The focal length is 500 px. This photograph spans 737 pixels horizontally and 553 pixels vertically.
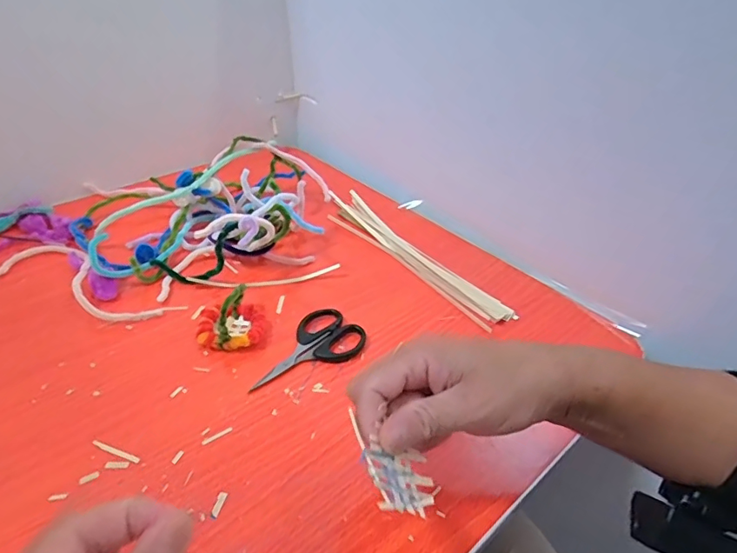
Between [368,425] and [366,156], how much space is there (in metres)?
0.58

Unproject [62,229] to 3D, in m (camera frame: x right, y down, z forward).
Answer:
(-0.343, -0.053, 0.545)

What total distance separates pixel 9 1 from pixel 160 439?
1.704 ft

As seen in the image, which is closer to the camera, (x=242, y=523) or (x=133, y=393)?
(x=242, y=523)

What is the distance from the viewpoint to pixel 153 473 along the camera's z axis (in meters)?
0.34

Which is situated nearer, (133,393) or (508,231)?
(133,393)

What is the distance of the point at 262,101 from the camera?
0.76 metres

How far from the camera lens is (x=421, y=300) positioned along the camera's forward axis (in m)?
0.52

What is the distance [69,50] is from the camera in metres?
0.59

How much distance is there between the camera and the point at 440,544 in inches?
12.66

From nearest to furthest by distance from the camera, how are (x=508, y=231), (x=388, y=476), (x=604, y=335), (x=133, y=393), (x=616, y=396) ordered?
(x=388, y=476)
(x=616, y=396)
(x=133, y=393)
(x=604, y=335)
(x=508, y=231)

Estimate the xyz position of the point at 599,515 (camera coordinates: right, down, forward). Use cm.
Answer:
(34.7, 36.0, 78.1)

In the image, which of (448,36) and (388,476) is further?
(448,36)

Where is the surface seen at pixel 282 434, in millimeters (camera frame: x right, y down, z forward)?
(-64, 119, 375)

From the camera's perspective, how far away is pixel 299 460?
35.8 centimetres

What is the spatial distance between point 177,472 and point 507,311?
33.0 centimetres

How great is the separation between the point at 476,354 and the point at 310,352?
188 mm

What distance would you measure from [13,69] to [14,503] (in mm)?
491

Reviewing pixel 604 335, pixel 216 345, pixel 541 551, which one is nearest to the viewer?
pixel 216 345

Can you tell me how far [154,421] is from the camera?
1.228 feet

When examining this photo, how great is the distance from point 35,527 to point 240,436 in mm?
137

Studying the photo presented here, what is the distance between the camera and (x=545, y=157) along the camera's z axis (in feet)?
1.94

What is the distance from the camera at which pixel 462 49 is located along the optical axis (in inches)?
21.38
